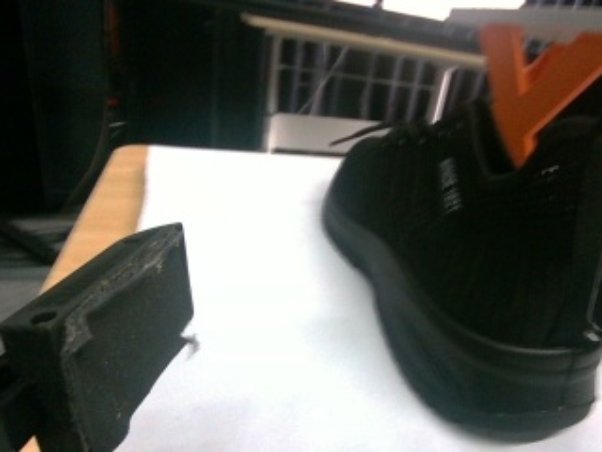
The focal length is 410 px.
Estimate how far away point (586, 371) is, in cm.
15.5
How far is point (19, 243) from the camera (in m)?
1.17
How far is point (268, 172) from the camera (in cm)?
39.6
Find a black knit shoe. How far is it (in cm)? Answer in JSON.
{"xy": [469, 234], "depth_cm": 18.8}
